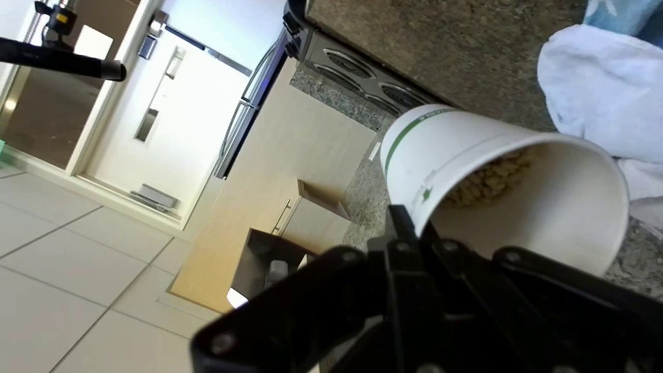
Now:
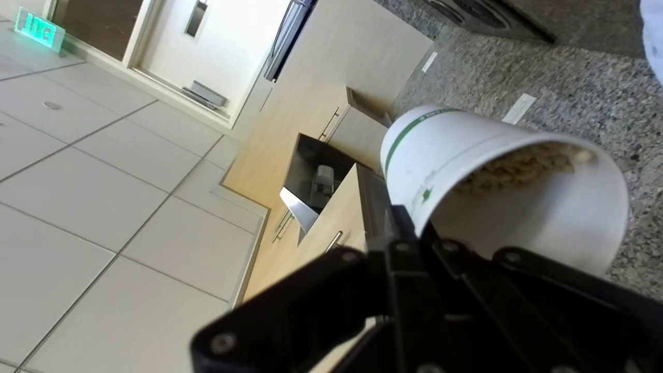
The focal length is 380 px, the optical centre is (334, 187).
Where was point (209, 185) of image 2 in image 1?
[155, 293]
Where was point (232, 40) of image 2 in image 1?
[183, 143]
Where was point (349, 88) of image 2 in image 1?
[300, 180]
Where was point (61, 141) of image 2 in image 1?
out of view
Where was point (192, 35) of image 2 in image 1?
[143, 140]
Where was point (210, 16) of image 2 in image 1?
[161, 122]
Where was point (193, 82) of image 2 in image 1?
[143, 185]
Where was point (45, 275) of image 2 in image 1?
out of view
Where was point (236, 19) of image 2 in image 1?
[187, 124]
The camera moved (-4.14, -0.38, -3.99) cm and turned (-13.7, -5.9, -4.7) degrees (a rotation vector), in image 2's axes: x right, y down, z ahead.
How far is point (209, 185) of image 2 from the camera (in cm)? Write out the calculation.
Same point in image 1: (155, 293)
Lens distortion: small
With the camera's turn undone = (155, 293) rotated by (13.7, 5.9, 4.7) degrees = (202, 185)
Disparity in x = 202 − 209 = -7 px, too small to triangulate
Depth by eye ≈ 277.7 cm
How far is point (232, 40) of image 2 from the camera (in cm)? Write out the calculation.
Same point in image 1: (183, 143)
Lens distortion: small
With the camera's turn undone = (183, 143) rotated by (13.7, 5.9, 4.7) degrees = (227, 38)
Disparity in x = 227 − 232 = -5 px, too small to triangulate
Depth by eye ≈ 371.0 cm
